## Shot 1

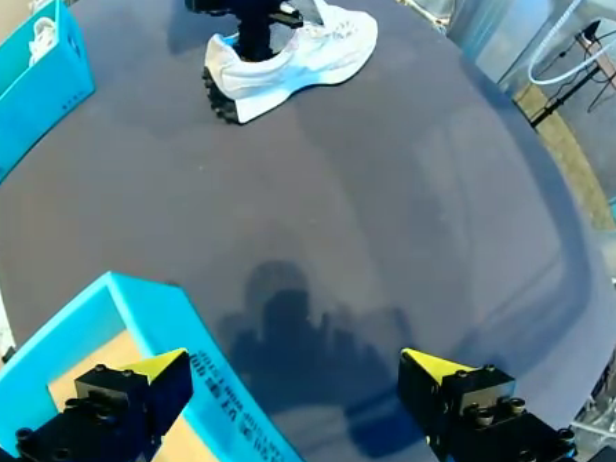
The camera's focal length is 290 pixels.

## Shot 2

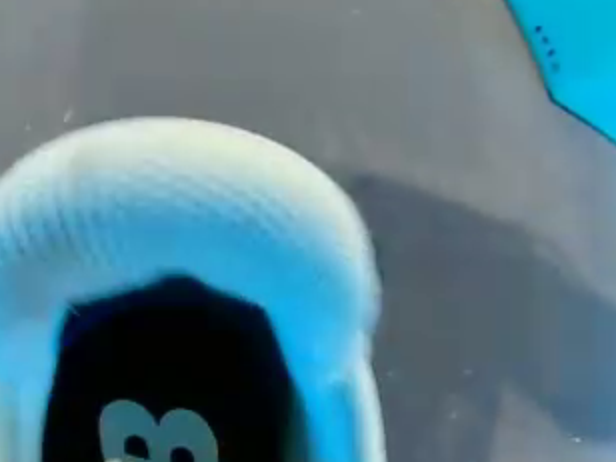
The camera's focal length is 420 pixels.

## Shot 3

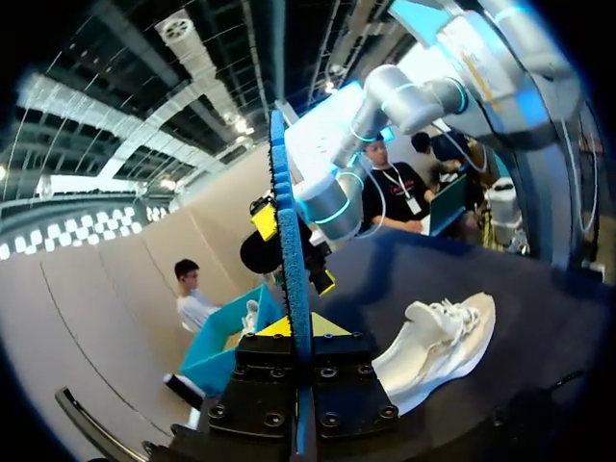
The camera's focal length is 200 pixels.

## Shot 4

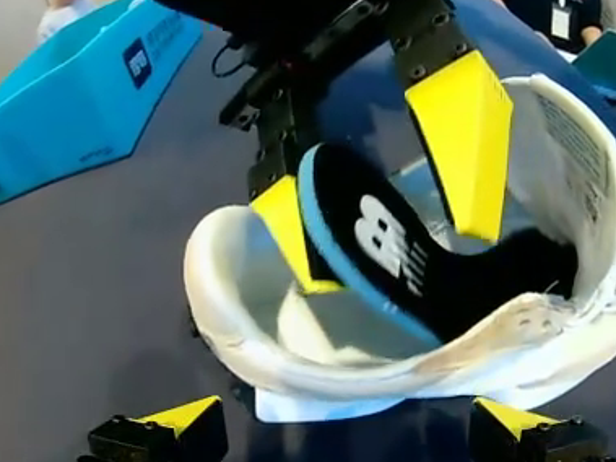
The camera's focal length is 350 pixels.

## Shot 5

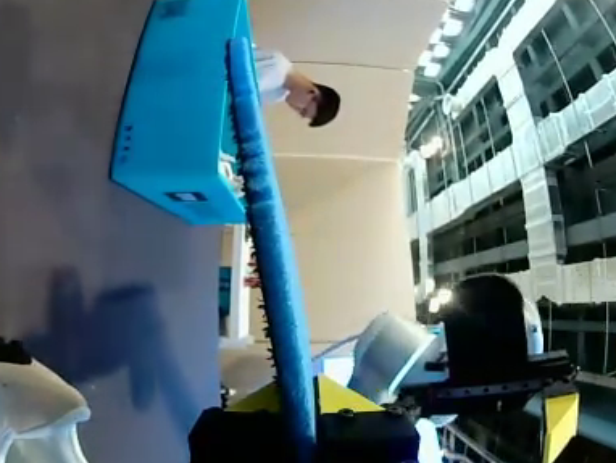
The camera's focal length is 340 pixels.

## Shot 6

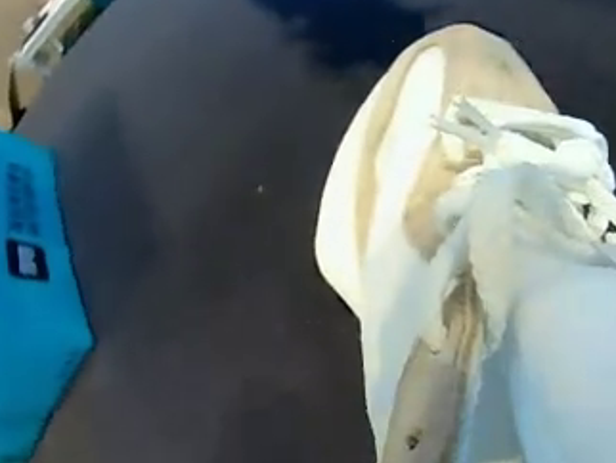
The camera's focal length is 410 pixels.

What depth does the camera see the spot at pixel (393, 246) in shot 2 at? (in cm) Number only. 18.3
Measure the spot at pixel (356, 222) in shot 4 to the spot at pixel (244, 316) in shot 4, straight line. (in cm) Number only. 4.8
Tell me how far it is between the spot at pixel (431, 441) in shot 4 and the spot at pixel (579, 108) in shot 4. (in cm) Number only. 17.9
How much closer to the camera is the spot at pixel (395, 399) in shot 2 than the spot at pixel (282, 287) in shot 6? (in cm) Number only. 13.5
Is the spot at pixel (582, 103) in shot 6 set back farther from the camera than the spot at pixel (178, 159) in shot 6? No.
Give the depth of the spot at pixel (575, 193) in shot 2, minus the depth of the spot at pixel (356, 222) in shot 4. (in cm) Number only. 16.1
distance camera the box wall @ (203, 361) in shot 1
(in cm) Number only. 23.2
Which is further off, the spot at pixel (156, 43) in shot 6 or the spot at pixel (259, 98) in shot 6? spot at pixel (156, 43) in shot 6
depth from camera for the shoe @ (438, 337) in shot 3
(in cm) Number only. 23.2
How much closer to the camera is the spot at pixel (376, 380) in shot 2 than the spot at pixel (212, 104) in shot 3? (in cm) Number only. 409.0
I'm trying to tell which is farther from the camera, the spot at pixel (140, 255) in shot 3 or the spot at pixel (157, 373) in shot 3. spot at pixel (140, 255) in shot 3
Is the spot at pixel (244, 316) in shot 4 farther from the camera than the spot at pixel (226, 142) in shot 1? No.
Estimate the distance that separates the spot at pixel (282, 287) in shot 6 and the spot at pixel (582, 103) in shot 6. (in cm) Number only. 26.4
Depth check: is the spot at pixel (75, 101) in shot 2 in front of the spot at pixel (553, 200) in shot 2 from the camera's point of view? Yes.
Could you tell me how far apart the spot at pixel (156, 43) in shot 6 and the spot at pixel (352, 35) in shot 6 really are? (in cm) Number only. 31.6
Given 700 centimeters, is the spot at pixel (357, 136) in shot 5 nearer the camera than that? Yes.
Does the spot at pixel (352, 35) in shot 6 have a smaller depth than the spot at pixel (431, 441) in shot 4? No.
